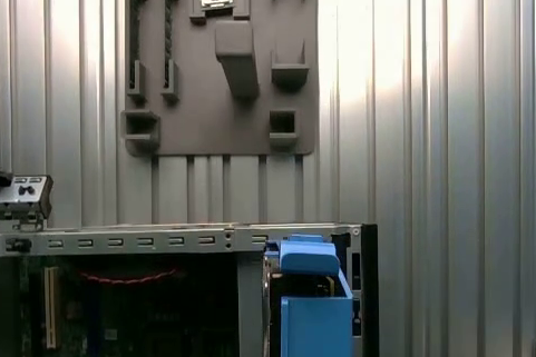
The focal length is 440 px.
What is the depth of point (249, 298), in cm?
32.7
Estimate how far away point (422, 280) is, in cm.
48.0
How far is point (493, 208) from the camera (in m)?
0.478
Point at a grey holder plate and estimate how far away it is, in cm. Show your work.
Position in the image: (182, 110)
Opposite edges: (127, 55), (317, 53)
Span in pixels = sqrt((317 - 127)**2 + (55 - 53)**2) = 190 px
True span ~ 20.2 cm
Depth = focal length * true span / span in pixels = 440 * 20.2 / 190 = 46.8 cm
